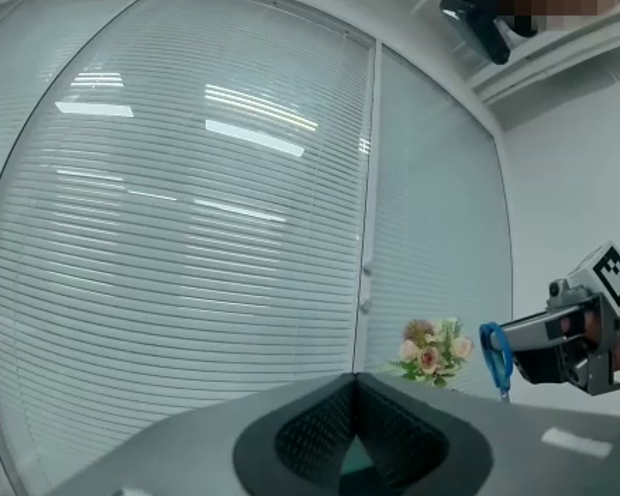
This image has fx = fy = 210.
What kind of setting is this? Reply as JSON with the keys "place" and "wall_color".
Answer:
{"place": "indoor room with glass panels", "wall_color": "white"}
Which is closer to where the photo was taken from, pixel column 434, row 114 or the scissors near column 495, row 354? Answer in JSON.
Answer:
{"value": "scissors near column 495, row 354"}
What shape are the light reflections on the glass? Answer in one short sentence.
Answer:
They are long, thin bars.
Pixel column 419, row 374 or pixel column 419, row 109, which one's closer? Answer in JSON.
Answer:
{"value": "pixel column 419, row 374"}
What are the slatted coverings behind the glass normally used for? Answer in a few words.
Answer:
Blocking light and giving privacy
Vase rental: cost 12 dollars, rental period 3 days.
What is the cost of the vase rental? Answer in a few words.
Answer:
12 dollars
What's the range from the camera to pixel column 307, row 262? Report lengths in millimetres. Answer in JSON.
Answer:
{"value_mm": 555}
